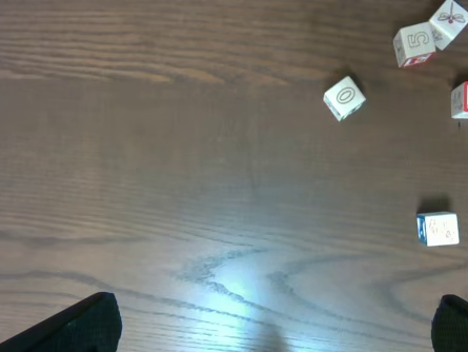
Q: Teleop here, how wide is the block at (344, 96) so I can set the jaws (inches)? Leave out the unit.
A: 1.4
Q: depth of the block at (344, 96)
(in inches) Leave out the unit.
A: 13.4
Q: Depth reading at the cube at (413, 40) (inches)? Leave out the unit.
A: 13.1
